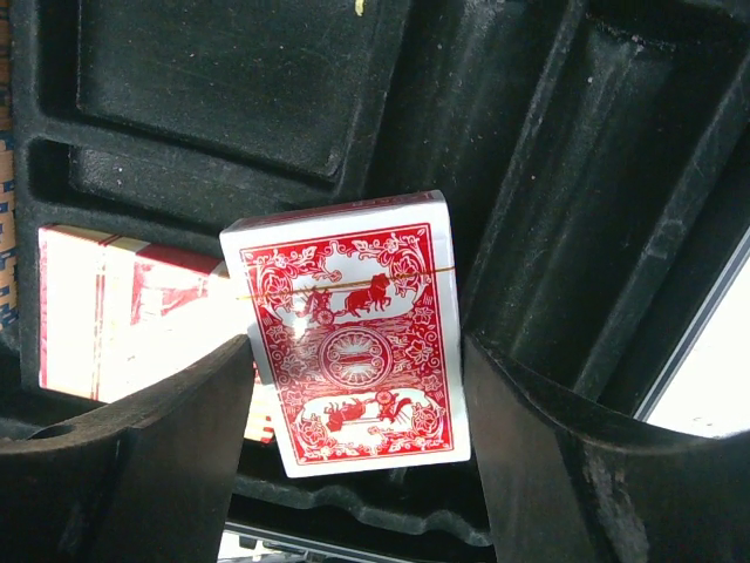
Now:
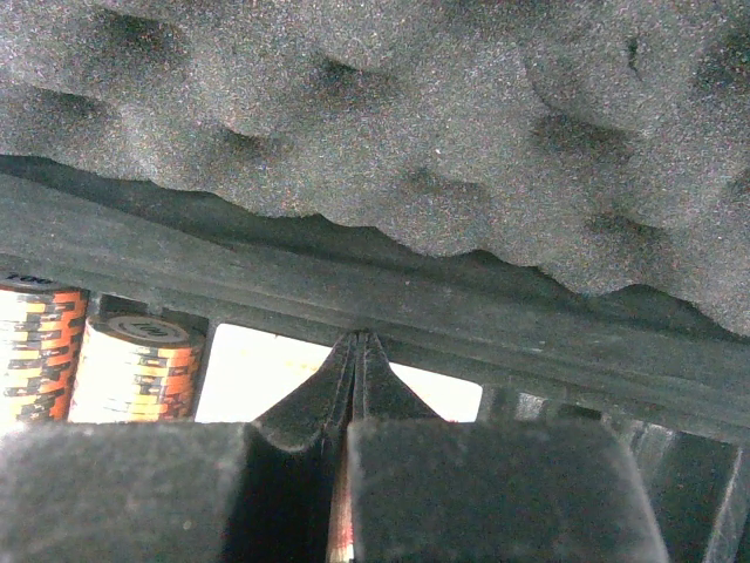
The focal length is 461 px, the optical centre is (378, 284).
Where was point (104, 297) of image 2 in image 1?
out of view
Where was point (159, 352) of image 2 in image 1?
out of view
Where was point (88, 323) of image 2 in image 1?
out of view
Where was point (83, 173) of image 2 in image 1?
out of view
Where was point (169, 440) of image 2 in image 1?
on the gripper
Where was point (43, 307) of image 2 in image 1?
out of view
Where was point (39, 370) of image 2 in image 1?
out of view
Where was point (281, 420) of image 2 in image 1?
on the gripper
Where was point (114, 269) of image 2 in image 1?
out of view
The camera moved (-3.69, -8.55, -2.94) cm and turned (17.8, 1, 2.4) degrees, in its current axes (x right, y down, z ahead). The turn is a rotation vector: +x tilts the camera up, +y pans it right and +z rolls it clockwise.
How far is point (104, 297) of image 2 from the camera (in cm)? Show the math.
In image 1: out of view, so can't triangulate
Estimated depth ≈ 16.8 cm
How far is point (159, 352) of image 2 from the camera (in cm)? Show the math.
In image 1: out of view, so can't triangulate
Estimated depth ≈ 15.2 cm
